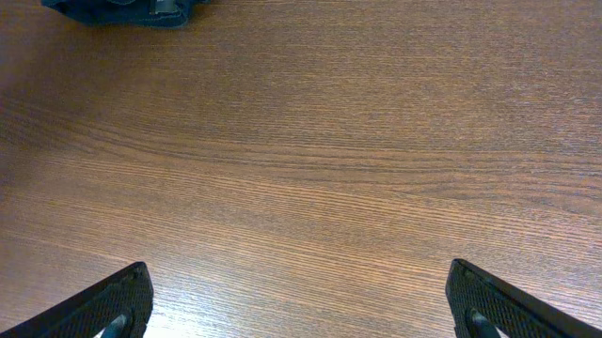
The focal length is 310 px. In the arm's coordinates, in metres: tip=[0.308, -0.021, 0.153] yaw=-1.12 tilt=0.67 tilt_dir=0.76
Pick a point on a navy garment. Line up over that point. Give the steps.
Navy garment: at (118, 15)
Where the gripper would land: (348, 245)
Offset right in the image ≈ -0.244 m
Offset up in the image ≈ 0.240 m
Image right, in the arm's axes = (cos(yaw), sin(yaw)) = (cos(-1.12), sin(-1.12)) = (0.436, -0.900)
Image up, in the arm's axes = (-sin(yaw), cos(yaw)) = (0.900, 0.436)
Move = offset right × image right + offset up × image up = -0.244 × (0.436, -0.900) + 0.240 × (0.900, 0.436) = (0.110, 0.324) m
New position = tip + move = (0.308, -0.021) + (0.110, 0.324) = (0.418, 0.303) m
Length of the move = √(0.110² + 0.324²) = 0.342 m
Lined up before the move (within 0.02 m)? 0.342 ≥ 0.02, so no
